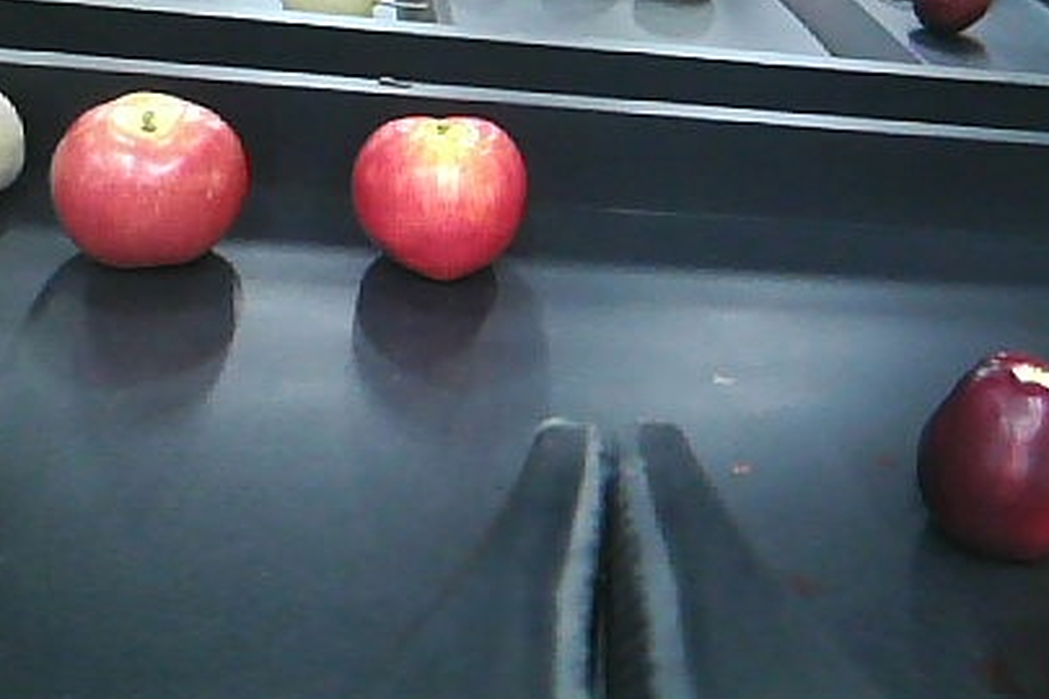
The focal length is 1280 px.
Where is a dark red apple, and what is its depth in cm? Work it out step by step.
Position in the image: (1014, 438)
Endpoints: (987, 555), (1036, 357)
Size in pixels = sqrt((1036 - 987)^2 + (555 - 357)^2) = 204 px
Actual size ≈ 8.7 cm
Distance from the camera = focal length * actual size / size in pixels = 1280 * 8.7 / 204 = 54.6 cm
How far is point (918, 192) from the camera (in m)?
0.873
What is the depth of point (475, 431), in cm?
60.5
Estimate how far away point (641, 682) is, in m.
0.086
